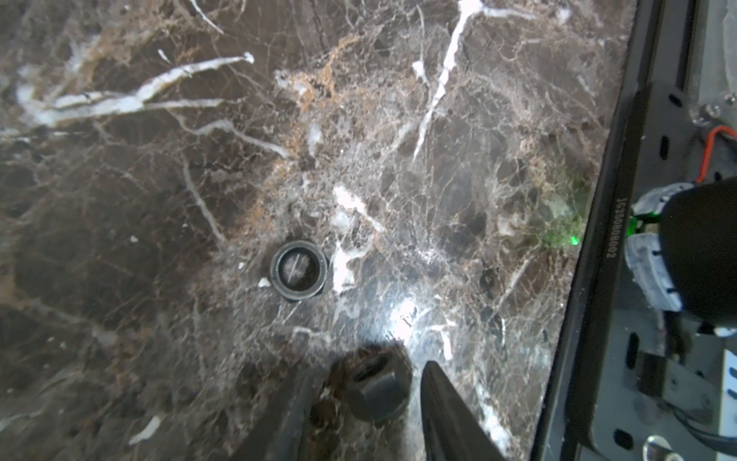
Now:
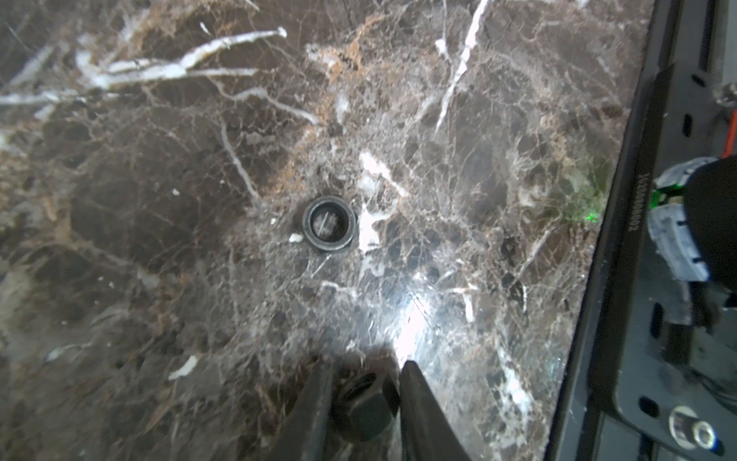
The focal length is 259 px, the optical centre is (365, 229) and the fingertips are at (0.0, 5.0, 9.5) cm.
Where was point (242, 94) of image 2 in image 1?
[206, 128]
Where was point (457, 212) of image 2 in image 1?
[435, 245]
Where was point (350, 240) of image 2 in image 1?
[321, 287]
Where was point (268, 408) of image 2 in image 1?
out of view
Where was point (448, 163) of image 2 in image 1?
[426, 193]
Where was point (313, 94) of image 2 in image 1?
[282, 125]
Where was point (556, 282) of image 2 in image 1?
[535, 312]
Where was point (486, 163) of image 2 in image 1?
[465, 192]
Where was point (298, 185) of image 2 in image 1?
[268, 225]
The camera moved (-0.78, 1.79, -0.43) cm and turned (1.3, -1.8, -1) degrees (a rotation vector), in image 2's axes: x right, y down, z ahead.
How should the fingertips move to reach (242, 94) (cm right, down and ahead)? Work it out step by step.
Same point in image 1: (206, 128)
Lens distortion: small
Without the rotation = (206, 128) rotated by (-1.3, 1.8, 1) degrees = (220, 134)
Disparity in y = 134 - 94 = 40 px
Pixels from centre = 134 - 229 = -95 px
Depth = (focal length * move down - pixels from centre * move ahead) / disparity = (259 * 1.79 - (-95) * (-0.43)) / 40 = (463.61 - 40.85) / 40 = 422.76 / 40 = 10.6 cm
Right of the camera ~ -5.0 cm
Down from the camera ~ -5.2 cm
From the fingertips = (right, down, depth) - fingertips = (-5.0, -5.2, 10.6) - (0.0, 5.0, 9.5) = (-5.0, -10.2, 1.1) cm
Would closing now pinch that exact spot? no
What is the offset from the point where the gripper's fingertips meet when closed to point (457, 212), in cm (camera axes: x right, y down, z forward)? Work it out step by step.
Same point in image 1: (435, 245)
Lens distortion: small
Without the rotation = (435, 245) rotated by (-1.3, 1.8, 1) degrees = (444, 252)
Disparity in y = 252 - 212 = 40 px
Pixels from centre = 252 - 229 = 23 px
Depth = (focal length * move down - pixels from centre * move ahead) / disparity = (259 * 1.79 - 23 * (-0.43)) / 40 = (463.61 - (-9.89)) / 40 = 473.5 / 40 = 11.8 cm
Right of the camera = (x - centre x) * depth / focal length = (457 - 365) * 11.8 / 259 = 4.2 cm
Down from the camera = (y - centre y) * depth / focal length = (212 - 229) * 11.8 / 259 = -0.8 cm
From the fingertips = (right, down, depth) - fingertips = (4.2, -0.8, 11.8) - (0.0, 5.0, 9.5) = (4.2, -5.8, 2.3) cm
Would closing now pinch that exact spot? no
